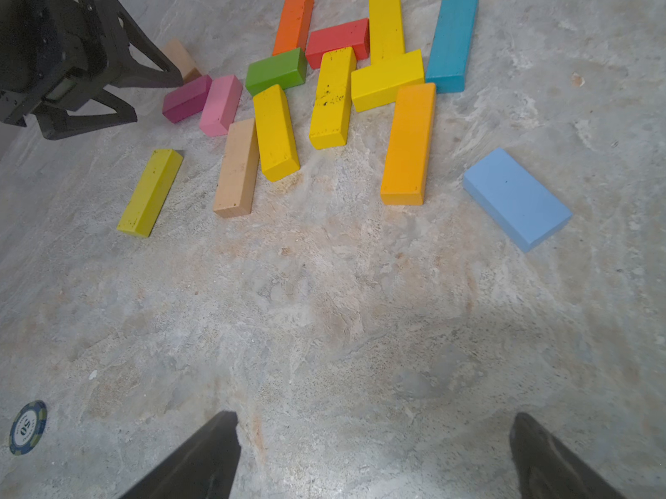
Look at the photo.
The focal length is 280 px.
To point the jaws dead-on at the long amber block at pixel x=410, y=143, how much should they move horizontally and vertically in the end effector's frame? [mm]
Move 27 mm right and 70 mm up.
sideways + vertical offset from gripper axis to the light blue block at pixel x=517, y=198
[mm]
Move the gripper 87 mm right and 45 mm up.
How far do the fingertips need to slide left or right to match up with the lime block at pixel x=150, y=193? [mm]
From here, 224 mm left.
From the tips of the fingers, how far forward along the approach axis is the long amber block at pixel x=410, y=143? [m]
Roughly 0.158 m ahead of the tips.
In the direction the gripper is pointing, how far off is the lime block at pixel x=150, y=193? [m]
0.217 m or so.
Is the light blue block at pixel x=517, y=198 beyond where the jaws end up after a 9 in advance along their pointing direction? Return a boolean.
false
